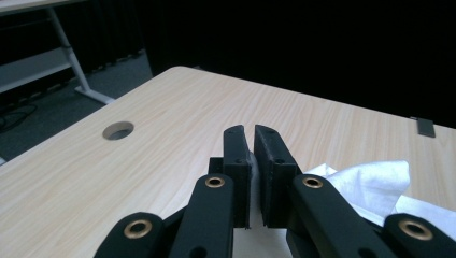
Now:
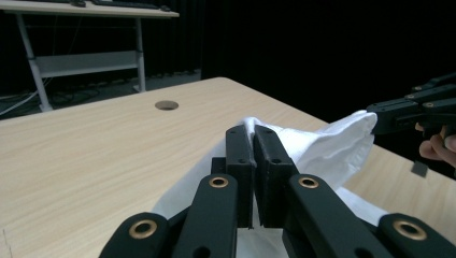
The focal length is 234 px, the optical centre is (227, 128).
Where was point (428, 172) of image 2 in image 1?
[435, 129]
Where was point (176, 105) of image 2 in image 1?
[131, 127]
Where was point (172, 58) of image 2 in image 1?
[109, 45]
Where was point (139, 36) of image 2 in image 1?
[59, 29]
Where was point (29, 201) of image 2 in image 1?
out of view
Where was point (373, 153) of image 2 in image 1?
[373, 121]
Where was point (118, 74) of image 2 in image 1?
[52, 79]
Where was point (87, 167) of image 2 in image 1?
out of view
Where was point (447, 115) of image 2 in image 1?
out of view
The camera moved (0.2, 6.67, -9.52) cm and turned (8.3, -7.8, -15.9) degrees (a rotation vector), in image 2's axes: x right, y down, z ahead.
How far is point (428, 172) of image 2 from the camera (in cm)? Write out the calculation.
In image 1: (435, 129)
Lens distortion: small
Corrected for the turn = (435, 129) rotated by (-8.3, 7.8, 15.9) degrees = (493, 238)
Shift in y = 238 - 172 = 66 px
Pixels from centre = 238 - 128 = 110 px
Depth = (focal length * move down - pixels from centre * move ahead) / shift = (234 * 6.67 - 110 * (-9.52)) / 66 = (1560.78 - (-1047.2)) / 66 = 2607.98 / 66 = 39.5 cm
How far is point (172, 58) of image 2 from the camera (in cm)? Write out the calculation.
In image 1: (109, 45)
Lens distortion: small
Corrected for the turn = (109, 45) rotated by (-8.3, 7.8, 15.9) degrees = (170, 62)
Shift in y = 62 - 58 = 4 px, too small to triangulate
Depth by eye: about 255.8 cm
